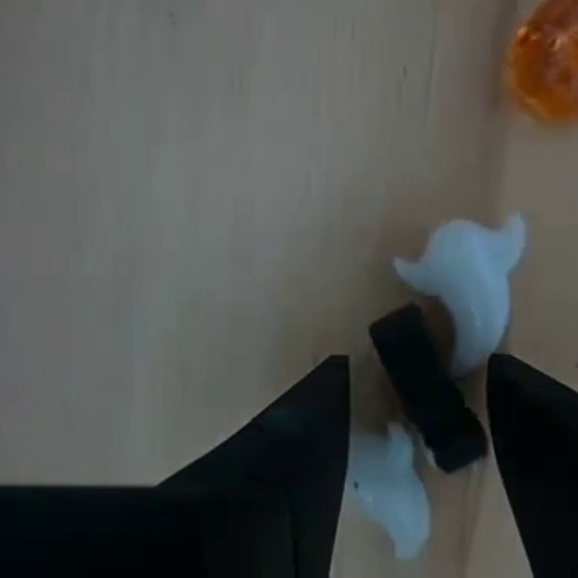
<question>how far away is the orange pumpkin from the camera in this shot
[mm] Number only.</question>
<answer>101</answer>
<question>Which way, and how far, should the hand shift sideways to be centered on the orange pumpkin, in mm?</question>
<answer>right 29</answer>
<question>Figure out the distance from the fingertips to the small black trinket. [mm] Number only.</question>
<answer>6</answer>
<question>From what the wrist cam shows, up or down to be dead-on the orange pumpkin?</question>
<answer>up</answer>
